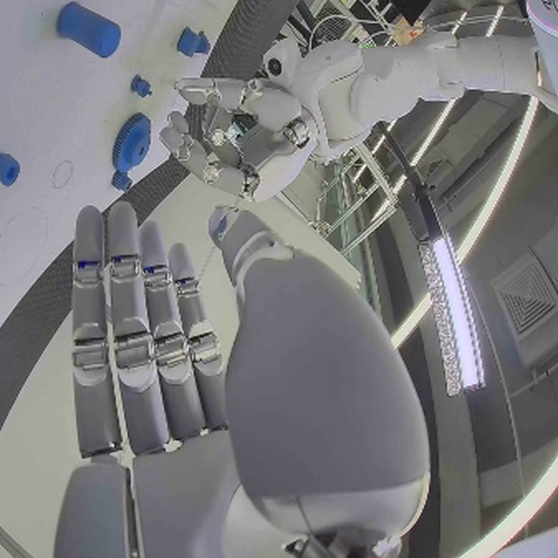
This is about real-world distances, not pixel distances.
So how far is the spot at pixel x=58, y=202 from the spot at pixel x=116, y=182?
Around 3.6 inches.
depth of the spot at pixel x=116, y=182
8.8 inches from the camera.
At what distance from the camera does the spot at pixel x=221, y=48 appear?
It's about 11.7 inches away.
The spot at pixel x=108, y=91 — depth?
Its depth is about 5.3 inches.
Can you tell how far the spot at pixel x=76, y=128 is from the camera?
About 4.8 inches from the camera.
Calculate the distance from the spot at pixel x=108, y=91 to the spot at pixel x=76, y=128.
About 1.5 inches.
